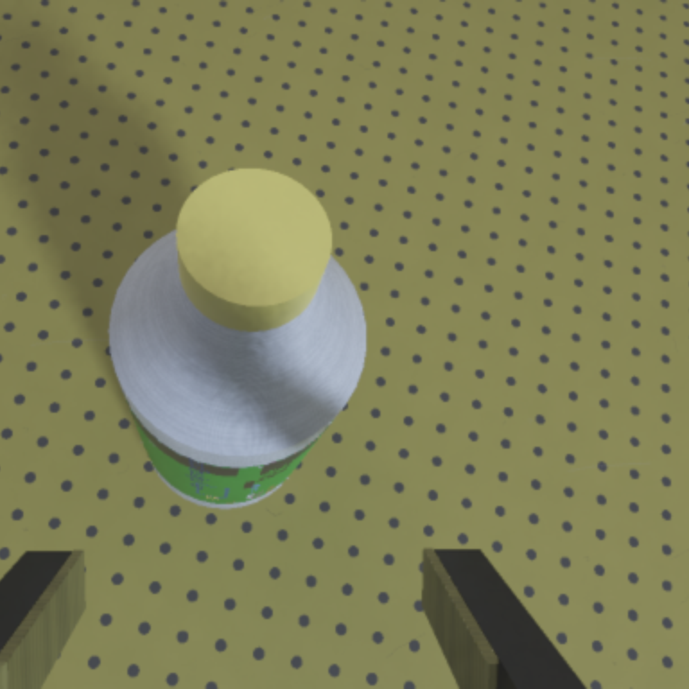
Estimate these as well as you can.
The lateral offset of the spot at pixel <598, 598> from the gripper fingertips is 13.6 centimeters to the right.
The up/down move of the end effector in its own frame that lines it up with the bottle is 3.9 centimeters up.
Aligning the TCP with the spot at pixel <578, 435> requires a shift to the right.
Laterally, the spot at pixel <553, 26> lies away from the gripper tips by 16.4 centimeters to the right.
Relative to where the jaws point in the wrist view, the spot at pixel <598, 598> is 7.1 centimeters down.
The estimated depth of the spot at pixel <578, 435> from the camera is 29.3 centimeters.
